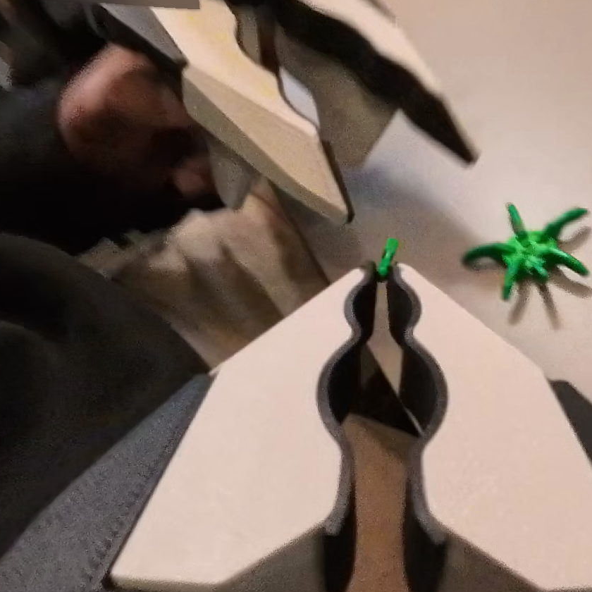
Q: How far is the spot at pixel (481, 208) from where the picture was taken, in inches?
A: 8.5
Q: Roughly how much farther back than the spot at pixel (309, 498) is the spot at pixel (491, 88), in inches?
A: 7.2
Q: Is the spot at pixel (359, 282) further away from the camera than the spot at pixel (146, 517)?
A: yep
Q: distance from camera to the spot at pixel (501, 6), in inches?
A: 11.5
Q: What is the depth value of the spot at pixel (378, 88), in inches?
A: 8.3
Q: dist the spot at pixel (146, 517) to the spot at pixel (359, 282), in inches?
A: 2.6
